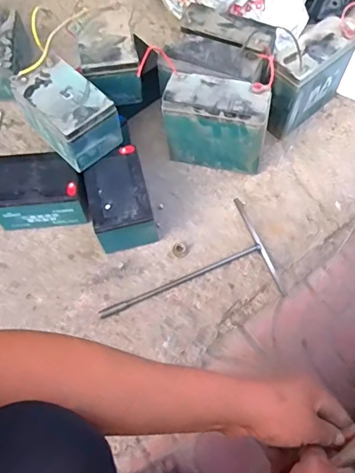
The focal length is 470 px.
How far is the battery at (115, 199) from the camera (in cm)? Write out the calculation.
Edge pixels: (109, 154), (133, 248)
Actual span parallel to the image plane ~ 17.0 cm
Apparent span = sqrt((133 - 109)**2 + (248 - 154)**2) = 97 px
Depth = focal length * actual span / apparent span = 470 * 17.0 / 97 = 82.4 cm
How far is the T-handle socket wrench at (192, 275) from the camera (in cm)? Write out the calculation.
Edge pixels: (97, 314), (284, 289)
Actual span parallel to the image plane ~ 32.0 cm
Apparent span = sqrt((284 - 97)**2 + (314 - 289)**2) = 189 px
Depth = focal length * actual span / apparent span = 470 * 32.0 / 189 = 79.6 cm
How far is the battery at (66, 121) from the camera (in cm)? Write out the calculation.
Edge pixels: (14, 76), (100, 158)
Actual span parallel to the image plane ~ 19.6 cm
Apparent span = sqrt((100 - 14)**2 + (158 - 76)**2) = 119 px
Depth = focal length * actual span / apparent span = 470 * 19.6 / 119 = 77.4 cm
